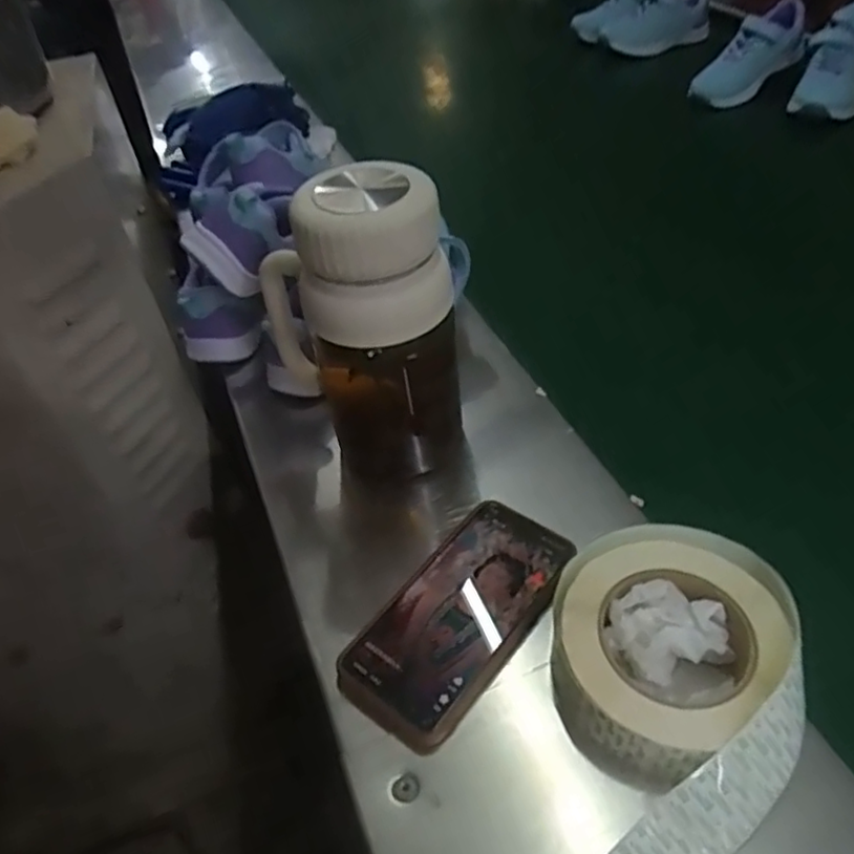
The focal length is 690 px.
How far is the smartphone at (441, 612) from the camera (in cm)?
43.2
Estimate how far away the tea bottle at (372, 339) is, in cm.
49.4
